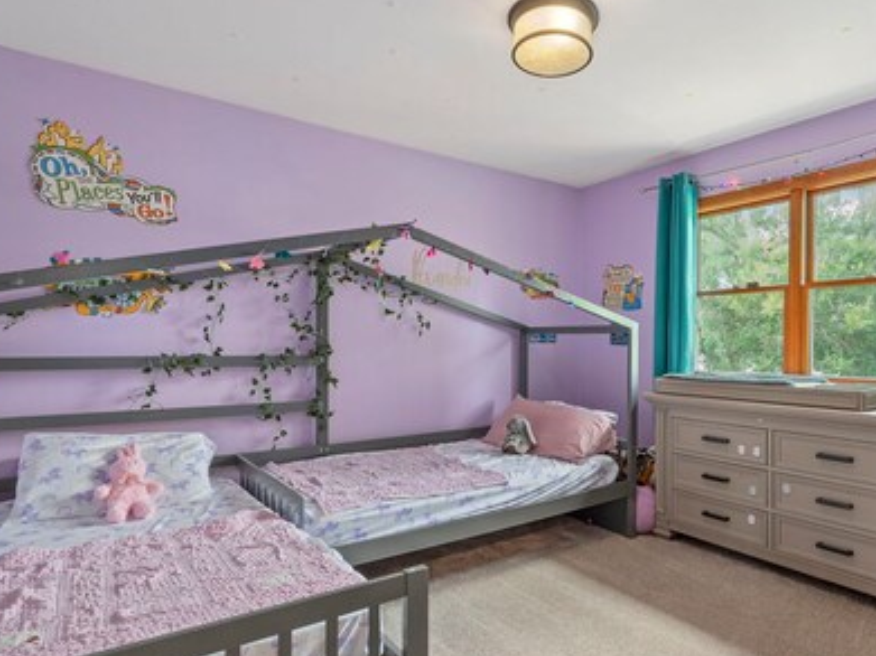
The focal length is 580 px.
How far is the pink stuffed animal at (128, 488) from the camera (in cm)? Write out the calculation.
Endpoints: (115, 452), (152, 514)
Physical size ≈ 27.6 cm
Size in pixels = √((152 − 115)² + (514 − 452)²) = 72 px
Depth = focal length × physical size ÷ size in pixels = 580 × 27.6 ÷ 72 = 222.3 cm
